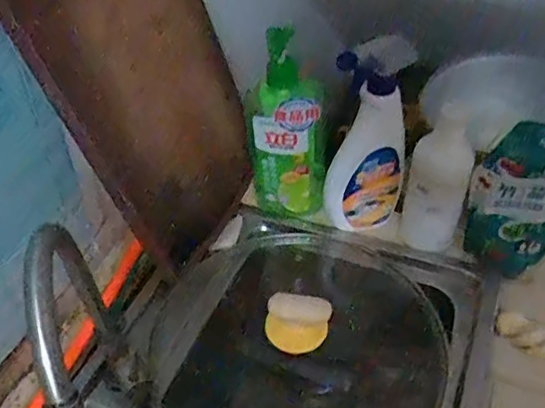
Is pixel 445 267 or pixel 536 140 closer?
pixel 536 140

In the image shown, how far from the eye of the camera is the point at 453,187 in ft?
2.103

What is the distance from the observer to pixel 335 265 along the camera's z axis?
697 millimetres

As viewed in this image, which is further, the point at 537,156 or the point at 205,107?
the point at 205,107

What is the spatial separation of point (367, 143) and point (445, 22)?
16.1 cm

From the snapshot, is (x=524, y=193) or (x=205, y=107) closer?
(x=524, y=193)

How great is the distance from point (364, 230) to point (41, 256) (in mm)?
445

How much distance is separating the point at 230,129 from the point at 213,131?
2.3 centimetres

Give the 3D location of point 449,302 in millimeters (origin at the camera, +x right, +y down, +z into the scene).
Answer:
(206, 114, 650)

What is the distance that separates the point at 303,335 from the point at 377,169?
0.701ft

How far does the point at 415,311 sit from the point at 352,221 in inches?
5.40

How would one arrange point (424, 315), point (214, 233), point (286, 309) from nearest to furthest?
point (286, 309), point (424, 315), point (214, 233)

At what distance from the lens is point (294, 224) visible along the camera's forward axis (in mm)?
738

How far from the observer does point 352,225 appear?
716mm

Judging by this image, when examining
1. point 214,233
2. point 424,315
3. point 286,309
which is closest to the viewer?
point 286,309

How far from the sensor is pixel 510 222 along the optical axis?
634 mm

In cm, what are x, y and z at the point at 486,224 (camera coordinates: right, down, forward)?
(24.7, 2.4, 64.6)

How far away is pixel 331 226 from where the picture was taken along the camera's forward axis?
73.3 cm

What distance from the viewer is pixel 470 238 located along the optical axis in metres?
0.665

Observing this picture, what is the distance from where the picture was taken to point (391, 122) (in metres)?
0.616

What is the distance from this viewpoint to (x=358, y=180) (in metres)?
0.664

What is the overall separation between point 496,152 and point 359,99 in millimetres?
157

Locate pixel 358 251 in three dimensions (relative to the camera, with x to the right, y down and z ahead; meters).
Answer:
(0.107, 0.059, 0.696)
